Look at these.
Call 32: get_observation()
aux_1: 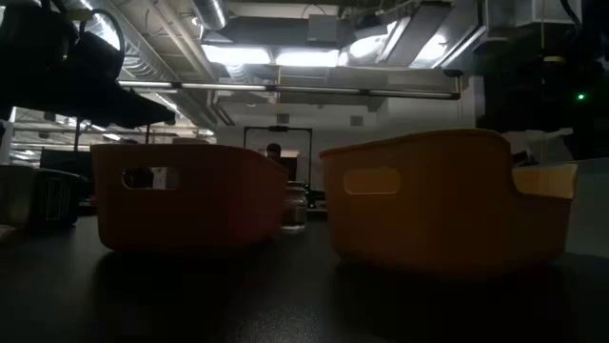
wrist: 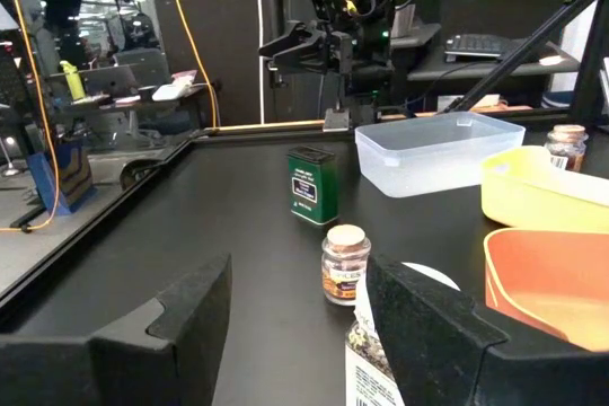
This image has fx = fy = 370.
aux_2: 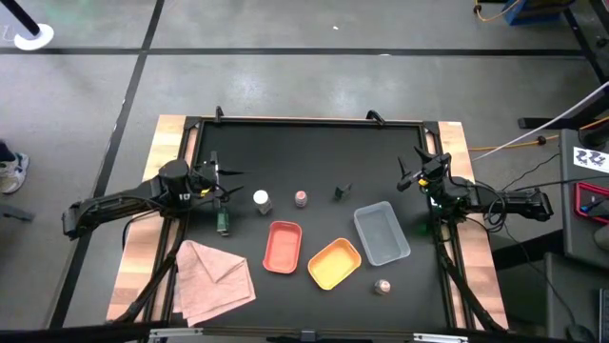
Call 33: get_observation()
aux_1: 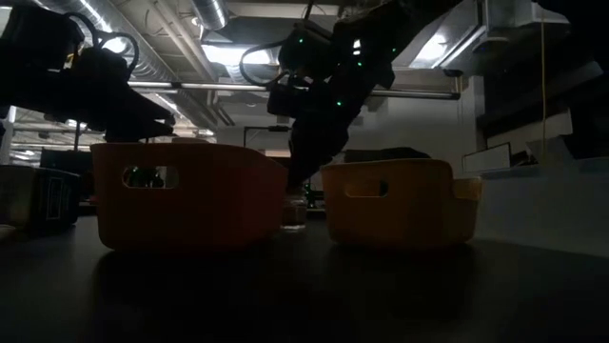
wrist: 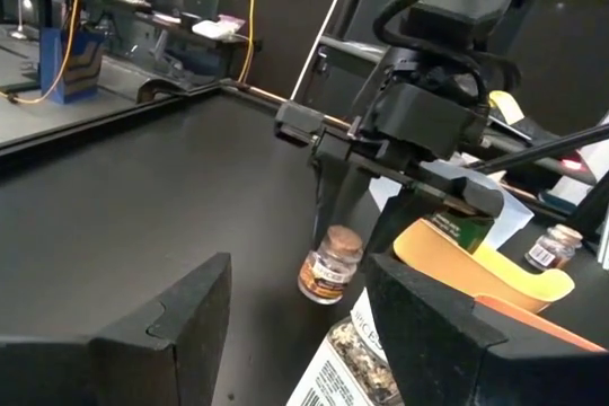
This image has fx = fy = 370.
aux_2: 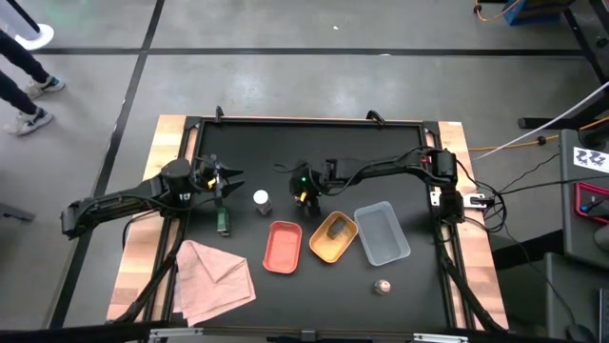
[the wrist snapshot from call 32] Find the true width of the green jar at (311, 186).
About 5.6 cm, judging by the image.
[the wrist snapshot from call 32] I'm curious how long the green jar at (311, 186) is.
around 9.2 cm
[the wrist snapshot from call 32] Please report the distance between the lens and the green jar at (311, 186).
The camera is 42.3 cm from the green jar at (311, 186).
